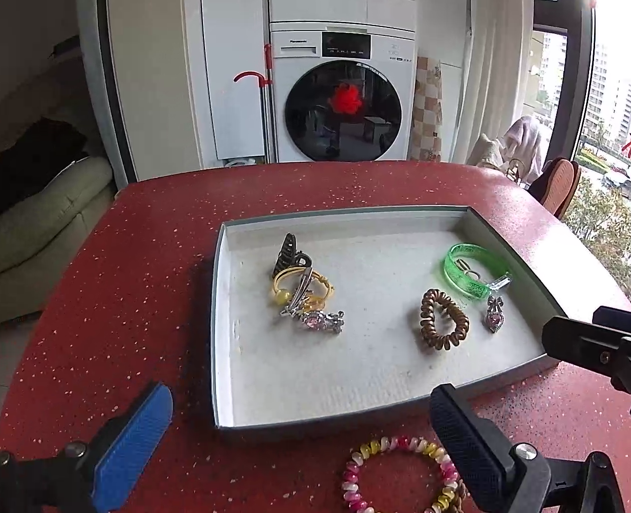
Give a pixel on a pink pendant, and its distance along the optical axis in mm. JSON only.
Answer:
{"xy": [493, 316], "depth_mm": 234}

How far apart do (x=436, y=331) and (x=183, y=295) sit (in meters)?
0.23

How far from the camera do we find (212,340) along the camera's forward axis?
0.605 ft

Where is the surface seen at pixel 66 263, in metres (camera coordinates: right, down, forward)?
(-0.788, -0.008, 0.744)

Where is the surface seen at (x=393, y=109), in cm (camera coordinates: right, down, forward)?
(34.0, -64.5, 119.9)

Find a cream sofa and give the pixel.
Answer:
(21, 235)

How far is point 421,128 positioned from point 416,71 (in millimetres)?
283

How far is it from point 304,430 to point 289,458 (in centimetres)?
2.7

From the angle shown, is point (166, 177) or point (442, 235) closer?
point (442, 235)

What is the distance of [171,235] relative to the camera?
0.35 m

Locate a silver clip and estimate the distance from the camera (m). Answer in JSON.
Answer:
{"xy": [301, 290], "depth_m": 0.251}

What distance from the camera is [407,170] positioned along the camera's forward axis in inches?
20.36

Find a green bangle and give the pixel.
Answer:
(476,270)

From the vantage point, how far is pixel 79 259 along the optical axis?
0.32 m

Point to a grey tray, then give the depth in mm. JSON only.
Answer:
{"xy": [219, 305], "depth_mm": 224}

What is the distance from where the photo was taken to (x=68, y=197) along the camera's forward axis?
2.216 feet

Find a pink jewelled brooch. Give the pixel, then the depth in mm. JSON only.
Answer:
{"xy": [318, 322], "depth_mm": 227}

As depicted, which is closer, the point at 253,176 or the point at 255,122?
the point at 253,176

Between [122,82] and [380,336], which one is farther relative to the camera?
[122,82]

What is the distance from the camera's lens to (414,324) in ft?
0.78

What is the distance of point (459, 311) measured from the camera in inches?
9.22

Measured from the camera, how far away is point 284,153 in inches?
51.06

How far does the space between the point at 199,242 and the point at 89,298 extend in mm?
143
